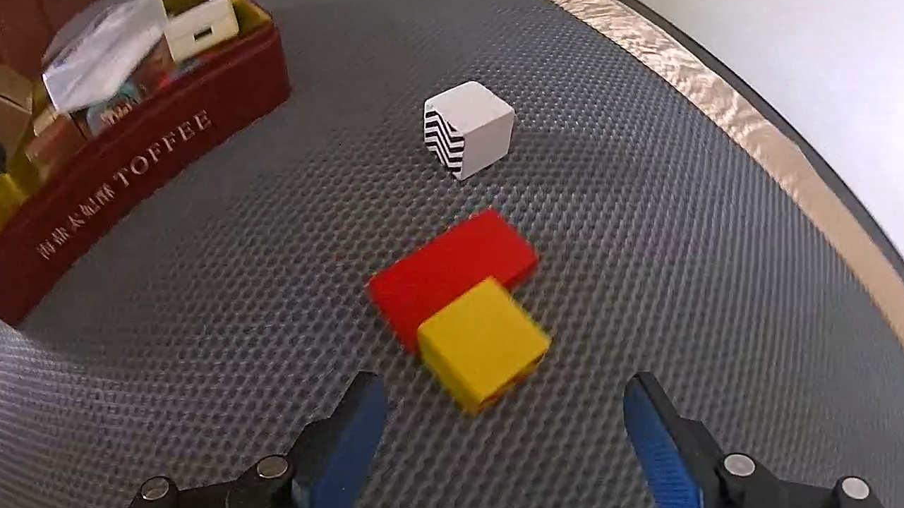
Not the length, the width: how wide is the white zigzag cube?
A: 46 millimetres
B: 81 millimetres
C: 144 millimetres
A
What's nearer the camera in this picture, the yellow block at (x=484, y=341) or the red block at (x=452, y=267)?
A: the red block
B: the yellow block
B
Depth comparison between the grey mat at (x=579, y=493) and the white zigzag cube: which is farther?
A: the grey mat
B: the white zigzag cube
B
